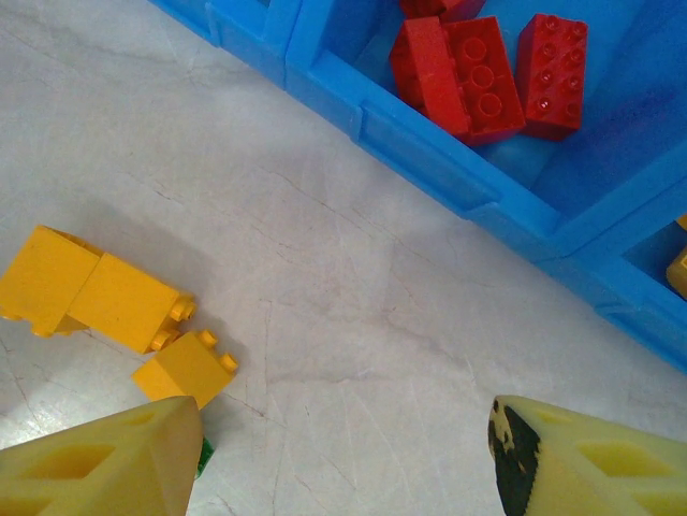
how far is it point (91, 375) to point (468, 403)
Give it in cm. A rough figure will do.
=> 20
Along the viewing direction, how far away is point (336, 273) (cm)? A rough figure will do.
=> 23
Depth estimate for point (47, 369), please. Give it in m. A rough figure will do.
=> 0.21
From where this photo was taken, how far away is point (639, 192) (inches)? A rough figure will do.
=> 6
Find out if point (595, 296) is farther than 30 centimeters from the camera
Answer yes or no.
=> No
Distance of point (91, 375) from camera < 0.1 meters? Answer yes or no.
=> No
